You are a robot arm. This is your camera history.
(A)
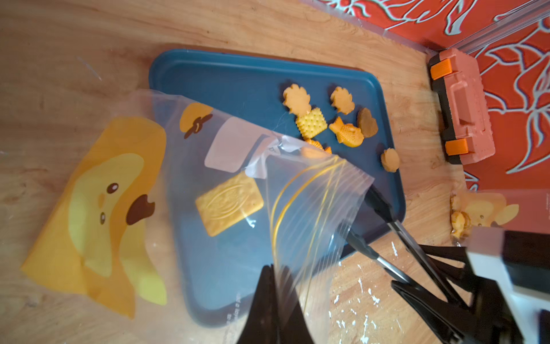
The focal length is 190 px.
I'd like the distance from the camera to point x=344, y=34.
359 mm
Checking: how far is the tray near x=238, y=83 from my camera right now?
237 mm
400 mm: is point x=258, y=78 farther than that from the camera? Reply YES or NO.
NO
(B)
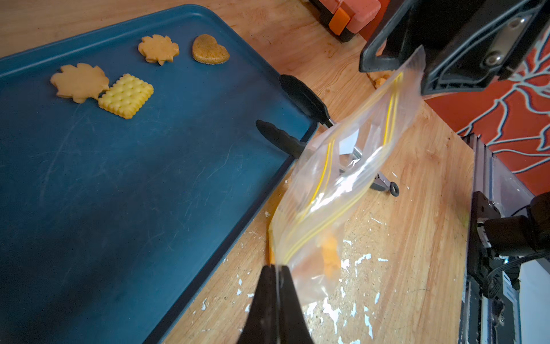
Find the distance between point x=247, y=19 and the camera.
357 mm
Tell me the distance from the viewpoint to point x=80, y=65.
199 mm
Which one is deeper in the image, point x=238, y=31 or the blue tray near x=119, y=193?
point x=238, y=31
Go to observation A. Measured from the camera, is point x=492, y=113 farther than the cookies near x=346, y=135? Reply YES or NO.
YES
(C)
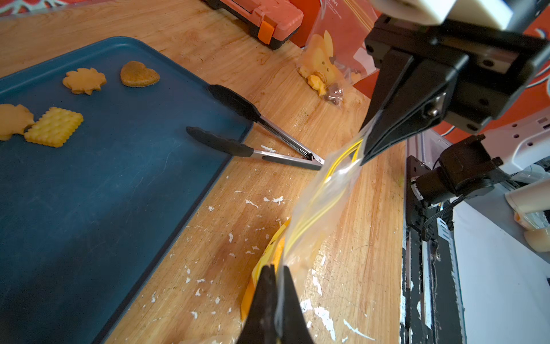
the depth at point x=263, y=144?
341 mm
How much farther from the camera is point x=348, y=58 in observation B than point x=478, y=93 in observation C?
306 mm
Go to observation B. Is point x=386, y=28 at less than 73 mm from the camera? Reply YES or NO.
NO
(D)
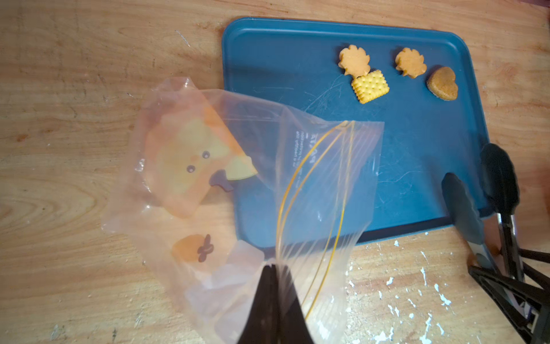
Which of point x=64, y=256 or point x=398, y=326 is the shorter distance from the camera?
point x=64, y=256
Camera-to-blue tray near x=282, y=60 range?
249 mm
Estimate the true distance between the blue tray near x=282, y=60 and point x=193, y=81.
113 mm
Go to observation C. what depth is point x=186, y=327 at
193 mm
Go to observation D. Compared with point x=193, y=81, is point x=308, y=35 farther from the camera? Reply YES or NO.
YES
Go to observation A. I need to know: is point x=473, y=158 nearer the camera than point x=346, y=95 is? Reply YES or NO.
NO
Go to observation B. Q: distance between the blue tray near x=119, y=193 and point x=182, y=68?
168 mm
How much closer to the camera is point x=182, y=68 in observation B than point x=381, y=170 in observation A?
97 mm
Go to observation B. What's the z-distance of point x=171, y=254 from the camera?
180 mm
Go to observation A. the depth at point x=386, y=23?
447 mm
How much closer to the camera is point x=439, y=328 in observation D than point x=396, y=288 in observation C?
53 mm
